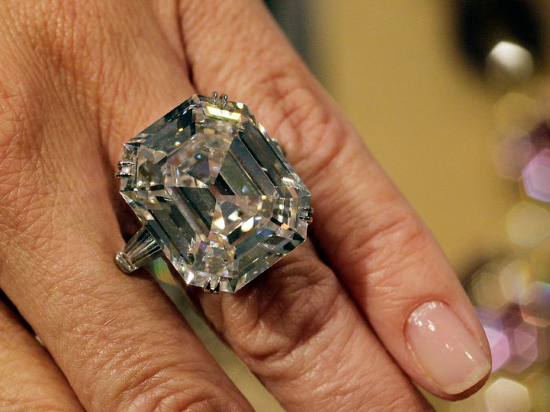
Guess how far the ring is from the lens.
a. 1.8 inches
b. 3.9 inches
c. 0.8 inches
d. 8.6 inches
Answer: b
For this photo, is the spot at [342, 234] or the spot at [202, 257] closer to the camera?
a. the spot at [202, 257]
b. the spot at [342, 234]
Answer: a
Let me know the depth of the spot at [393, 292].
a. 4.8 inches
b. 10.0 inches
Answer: a
